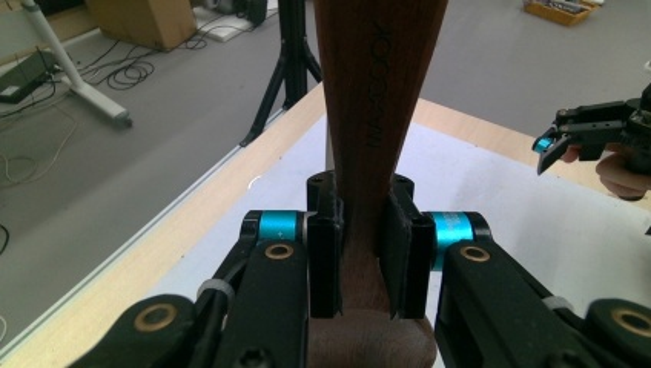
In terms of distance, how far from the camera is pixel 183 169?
53.47 inches

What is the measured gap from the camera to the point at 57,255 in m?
1.104

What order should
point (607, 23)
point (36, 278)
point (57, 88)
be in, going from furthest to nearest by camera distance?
point (607, 23) > point (57, 88) > point (36, 278)

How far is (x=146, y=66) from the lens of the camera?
1857mm

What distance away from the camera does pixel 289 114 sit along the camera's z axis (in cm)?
61.8

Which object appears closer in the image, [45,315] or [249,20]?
[45,315]

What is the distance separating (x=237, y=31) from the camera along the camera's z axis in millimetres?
2082

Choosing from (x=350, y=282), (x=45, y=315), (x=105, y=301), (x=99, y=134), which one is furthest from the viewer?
(x=99, y=134)

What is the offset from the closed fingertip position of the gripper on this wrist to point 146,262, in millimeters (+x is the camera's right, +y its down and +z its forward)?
(-231, 90, 296)

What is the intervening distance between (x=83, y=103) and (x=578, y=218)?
198.6cm

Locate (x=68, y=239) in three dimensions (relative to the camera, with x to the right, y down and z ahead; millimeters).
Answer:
(-888, 194, 1141)

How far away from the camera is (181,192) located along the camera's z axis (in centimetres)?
127.9

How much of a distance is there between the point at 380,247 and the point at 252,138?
142.6cm

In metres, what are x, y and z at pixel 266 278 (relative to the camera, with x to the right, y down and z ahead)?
(-0.011, 0.017, 0.061)

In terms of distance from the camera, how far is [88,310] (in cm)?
37.3

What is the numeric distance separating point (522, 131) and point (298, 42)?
1093 millimetres

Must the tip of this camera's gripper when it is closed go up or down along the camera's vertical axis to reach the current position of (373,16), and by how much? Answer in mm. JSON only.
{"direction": "up", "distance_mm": 37}

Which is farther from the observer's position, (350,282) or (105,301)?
(105,301)

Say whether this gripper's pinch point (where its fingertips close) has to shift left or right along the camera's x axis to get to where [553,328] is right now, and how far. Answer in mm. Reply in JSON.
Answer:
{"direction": "right", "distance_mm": 24}

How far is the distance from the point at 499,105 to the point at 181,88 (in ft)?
5.350

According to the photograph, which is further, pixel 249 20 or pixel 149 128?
pixel 249 20

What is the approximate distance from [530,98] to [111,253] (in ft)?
6.537

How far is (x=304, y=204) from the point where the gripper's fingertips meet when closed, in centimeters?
35.3

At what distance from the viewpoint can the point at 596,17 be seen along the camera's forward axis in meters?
2.376

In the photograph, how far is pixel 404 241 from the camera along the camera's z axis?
0.256 feet

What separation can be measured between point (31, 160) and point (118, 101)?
1.484 feet

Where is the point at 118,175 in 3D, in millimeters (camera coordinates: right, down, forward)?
(-831, -34, 1333)
